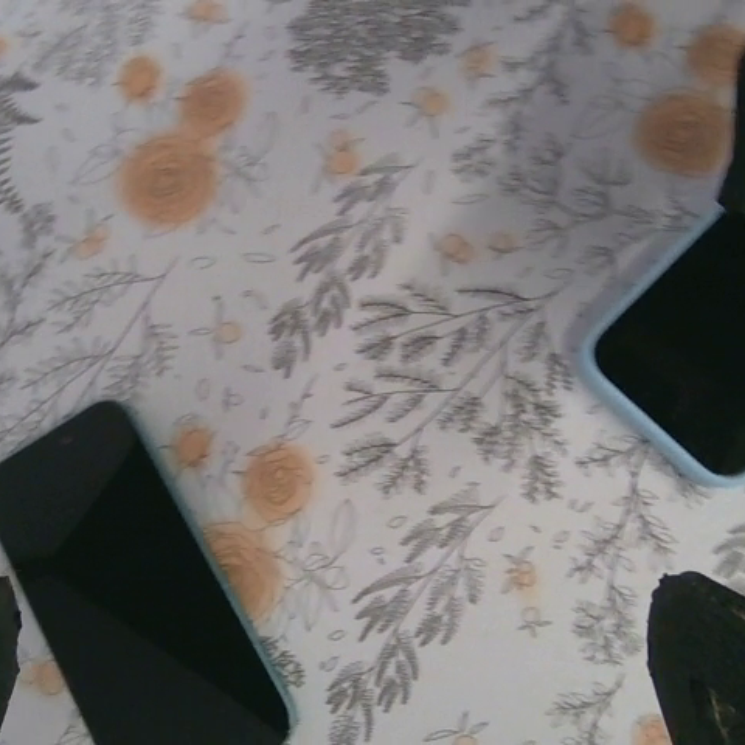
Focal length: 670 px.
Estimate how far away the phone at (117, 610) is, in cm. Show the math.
Actual span: about 7.1 cm
Opposite edges: (49, 648), (212, 560)
Span in the image = sqrt((212 - 49)^2 + (648 - 560)^2) = 185 px
Distance = focal length * actual span / span in the image = 670 * 7.1 / 185 = 25.7 cm
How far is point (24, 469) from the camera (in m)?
0.266
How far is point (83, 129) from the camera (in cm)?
31.0
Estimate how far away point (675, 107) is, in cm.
27.9
